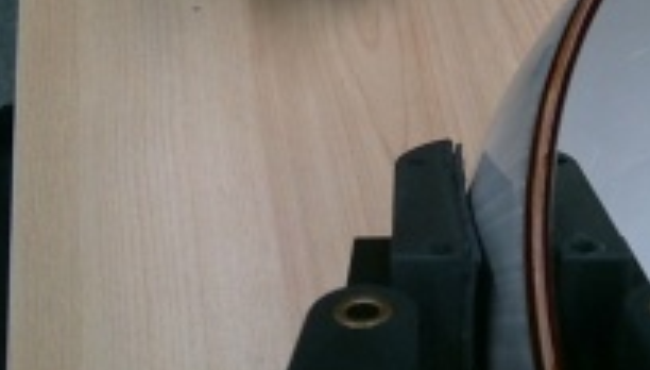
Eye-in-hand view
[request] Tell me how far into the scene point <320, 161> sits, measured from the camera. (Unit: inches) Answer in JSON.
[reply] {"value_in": 9.1}
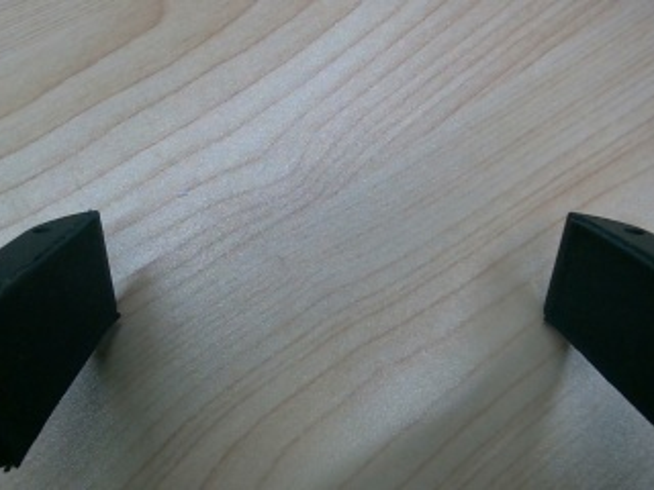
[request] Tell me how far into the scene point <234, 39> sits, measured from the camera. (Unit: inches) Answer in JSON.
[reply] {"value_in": 4.8}
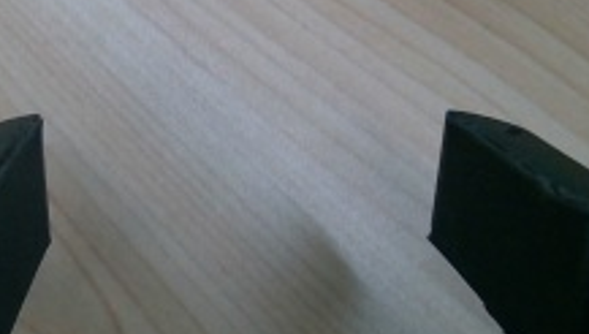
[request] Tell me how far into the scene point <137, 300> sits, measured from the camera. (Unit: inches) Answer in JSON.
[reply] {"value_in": 4.3}
